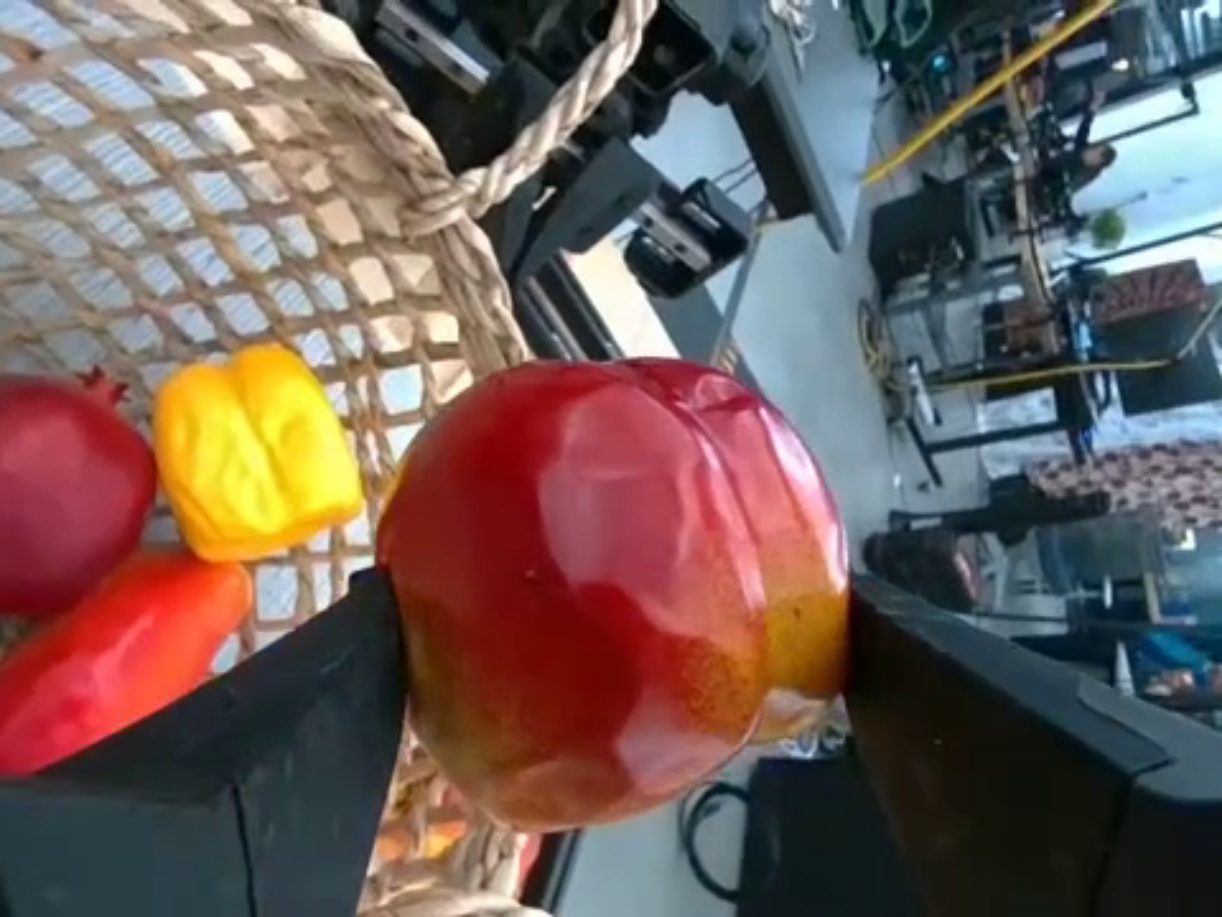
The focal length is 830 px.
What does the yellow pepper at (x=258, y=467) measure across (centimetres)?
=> 6.6 cm
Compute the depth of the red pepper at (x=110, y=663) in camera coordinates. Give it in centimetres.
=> Close to 27.1 cm.
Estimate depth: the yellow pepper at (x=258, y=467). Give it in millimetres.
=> It's roughly 297 mm from the lens.
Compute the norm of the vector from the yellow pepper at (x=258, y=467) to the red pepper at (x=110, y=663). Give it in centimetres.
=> My estimate is 8.0 cm.
